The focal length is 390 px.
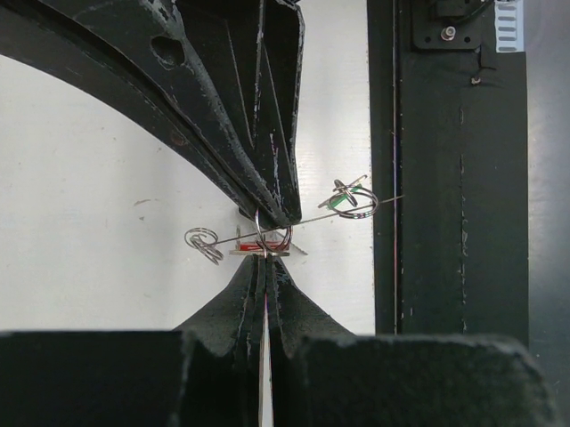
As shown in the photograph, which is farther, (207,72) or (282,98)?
(282,98)

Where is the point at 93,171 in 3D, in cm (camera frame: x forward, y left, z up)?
(38.5, 19.5, 4.3)

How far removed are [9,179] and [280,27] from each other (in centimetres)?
37.1

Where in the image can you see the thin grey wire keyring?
[342, 213]

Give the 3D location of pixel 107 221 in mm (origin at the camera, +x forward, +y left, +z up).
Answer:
(384, 180, -8)

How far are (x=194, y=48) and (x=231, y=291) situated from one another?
0.253ft

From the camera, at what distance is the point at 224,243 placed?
15.23 inches

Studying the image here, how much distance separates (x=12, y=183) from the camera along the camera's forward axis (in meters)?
0.383

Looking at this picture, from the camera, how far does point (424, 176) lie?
396 millimetres

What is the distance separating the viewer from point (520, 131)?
1.312 ft

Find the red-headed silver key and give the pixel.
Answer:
(251,245)

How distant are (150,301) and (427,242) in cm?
28.5

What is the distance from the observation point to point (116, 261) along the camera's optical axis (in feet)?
1.257

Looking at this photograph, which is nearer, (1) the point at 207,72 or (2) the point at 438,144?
(1) the point at 207,72

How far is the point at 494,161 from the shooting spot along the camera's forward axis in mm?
398

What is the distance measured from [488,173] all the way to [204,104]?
365 mm

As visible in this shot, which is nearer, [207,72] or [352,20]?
[207,72]

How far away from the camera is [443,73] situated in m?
0.400

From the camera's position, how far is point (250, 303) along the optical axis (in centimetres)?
9.5
